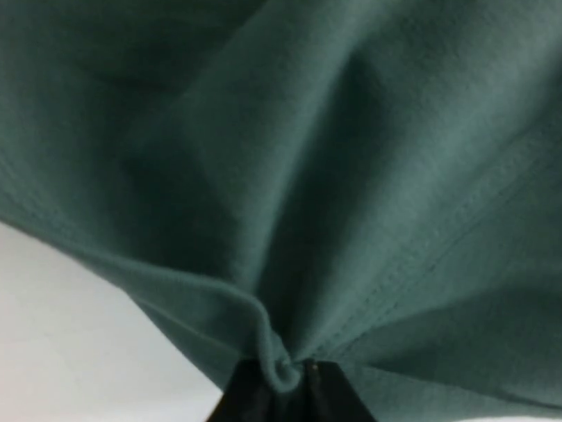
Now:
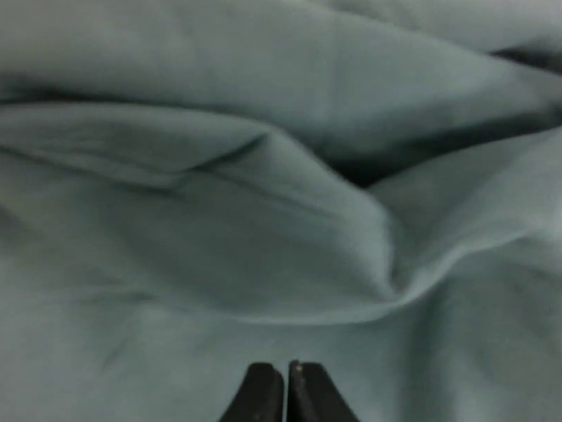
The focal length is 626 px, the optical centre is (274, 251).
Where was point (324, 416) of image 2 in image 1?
on the gripper
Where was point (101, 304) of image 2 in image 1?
out of view
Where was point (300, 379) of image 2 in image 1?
on the gripper
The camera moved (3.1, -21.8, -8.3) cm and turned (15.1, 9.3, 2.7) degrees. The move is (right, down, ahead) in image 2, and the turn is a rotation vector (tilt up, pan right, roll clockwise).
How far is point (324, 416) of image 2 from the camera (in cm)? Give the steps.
Same point in image 1: it moves with the camera, so can't triangulate
Depth by eye ≈ 9.3 cm
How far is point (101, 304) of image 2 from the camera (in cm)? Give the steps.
Same point in image 1: out of view, so can't triangulate
Depth by eye ≈ 20.6 cm
